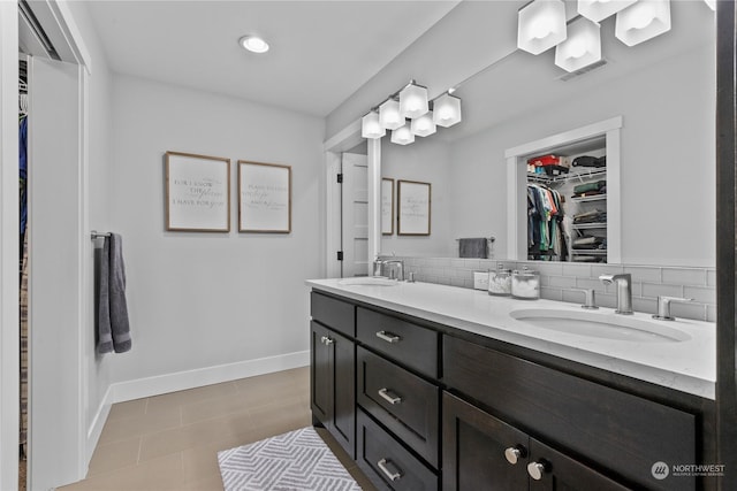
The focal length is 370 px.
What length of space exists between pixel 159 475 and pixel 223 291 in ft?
4.57

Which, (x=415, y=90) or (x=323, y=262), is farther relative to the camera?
(x=323, y=262)

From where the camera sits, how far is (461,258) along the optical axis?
195cm

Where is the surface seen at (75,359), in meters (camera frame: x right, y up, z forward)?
(-1.32, -0.51, 1.64)

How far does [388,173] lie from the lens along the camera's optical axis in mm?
2523

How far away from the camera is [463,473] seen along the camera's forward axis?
1.03 metres

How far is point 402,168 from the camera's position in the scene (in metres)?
2.41

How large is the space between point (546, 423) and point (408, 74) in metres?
2.04

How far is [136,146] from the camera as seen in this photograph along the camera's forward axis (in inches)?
101

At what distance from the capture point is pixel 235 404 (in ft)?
8.09

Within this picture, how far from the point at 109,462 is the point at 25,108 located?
1886mm

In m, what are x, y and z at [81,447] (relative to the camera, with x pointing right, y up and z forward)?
(-1.32, -0.93, 1.68)

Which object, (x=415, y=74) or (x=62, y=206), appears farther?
(x=415, y=74)

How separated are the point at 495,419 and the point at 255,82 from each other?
2630 millimetres

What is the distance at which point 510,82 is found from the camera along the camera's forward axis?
165 centimetres

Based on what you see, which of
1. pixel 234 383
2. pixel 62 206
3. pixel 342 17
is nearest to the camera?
pixel 62 206

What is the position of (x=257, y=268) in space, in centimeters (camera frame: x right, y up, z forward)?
(-92, -19, 303)

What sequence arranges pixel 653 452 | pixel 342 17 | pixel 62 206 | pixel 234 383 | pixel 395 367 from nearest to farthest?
pixel 653 452 → pixel 395 367 → pixel 62 206 → pixel 342 17 → pixel 234 383

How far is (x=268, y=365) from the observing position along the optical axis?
3064 mm

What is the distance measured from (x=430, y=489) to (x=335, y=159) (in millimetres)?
2654

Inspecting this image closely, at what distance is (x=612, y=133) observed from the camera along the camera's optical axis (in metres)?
1.26

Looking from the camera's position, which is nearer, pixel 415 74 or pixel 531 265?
pixel 531 265

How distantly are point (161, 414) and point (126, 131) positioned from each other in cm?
192
